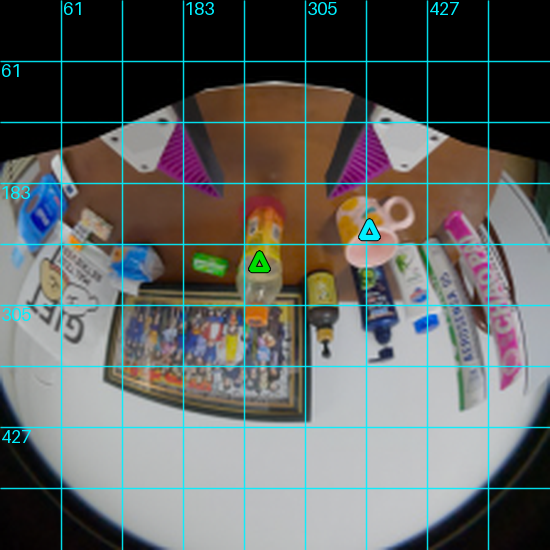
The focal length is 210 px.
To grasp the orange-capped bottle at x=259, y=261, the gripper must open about 0.06m.
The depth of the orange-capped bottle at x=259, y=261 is 0.29m.
